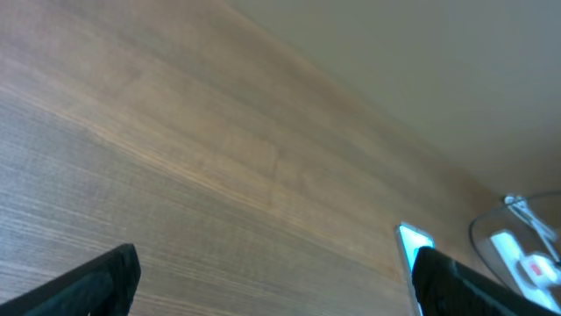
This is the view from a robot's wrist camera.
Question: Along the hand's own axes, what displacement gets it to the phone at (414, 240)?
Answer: It's 7.0 inches right, 7.6 inches down and 8.8 inches forward.

